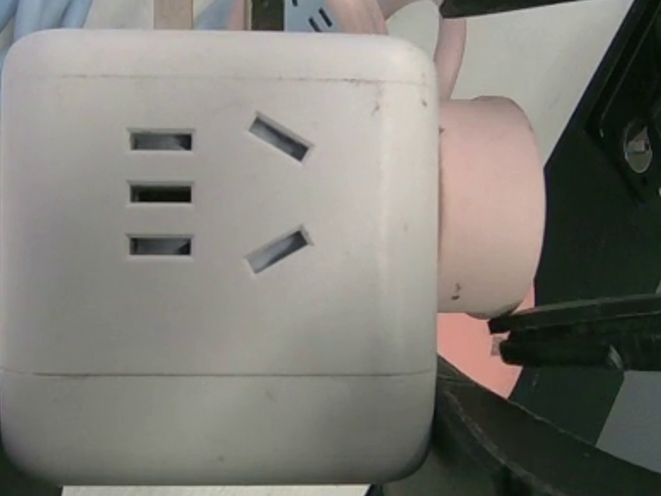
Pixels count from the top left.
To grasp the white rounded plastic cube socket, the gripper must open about fifty-five millimetres.
